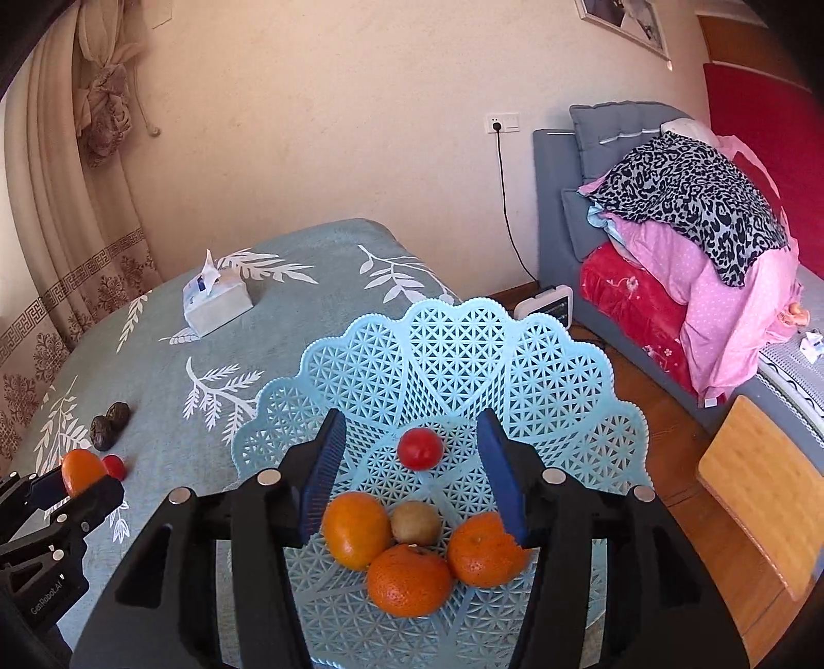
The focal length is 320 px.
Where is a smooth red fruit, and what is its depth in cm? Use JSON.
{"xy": [418, 446], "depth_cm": 16.8}
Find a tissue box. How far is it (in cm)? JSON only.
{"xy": [212, 310], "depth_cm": 36.2}
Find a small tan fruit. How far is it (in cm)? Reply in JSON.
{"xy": [416, 521], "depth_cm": 13.4}
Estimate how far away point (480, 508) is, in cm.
15.3
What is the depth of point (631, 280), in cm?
99.9
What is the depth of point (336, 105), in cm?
91.4
